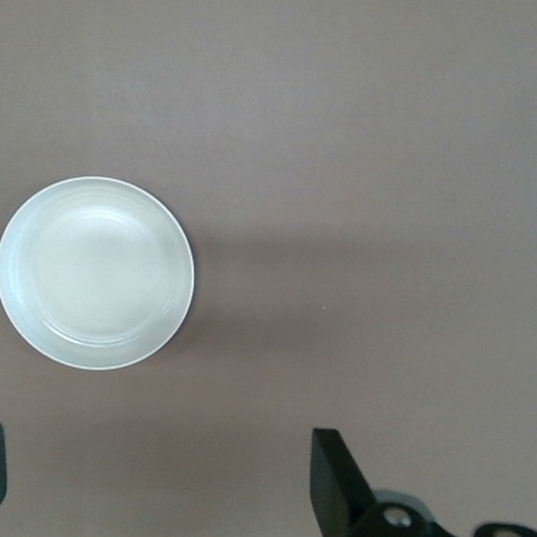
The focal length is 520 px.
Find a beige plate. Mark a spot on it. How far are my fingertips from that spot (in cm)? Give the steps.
Where the fingertips would meet: at (162, 439), depth ~ 16.4 cm
Beige plate: at (94, 271), depth ~ 54.4 cm
Ahead = object depth - fingertip depth = 54.4 - 16.4 = 38.0 cm
Right of the fingertips ~ -9.6 cm
Down from the fingertips ~ -3.7 cm
Distance = sqrt(ahead**2 + right**2 + down**2) = sqrt(38.0**2 + (-9.6)**2 + (-3.7)**2) = 39.4 cm
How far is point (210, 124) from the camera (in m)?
0.522
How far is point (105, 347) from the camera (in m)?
0.551
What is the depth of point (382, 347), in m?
0.556
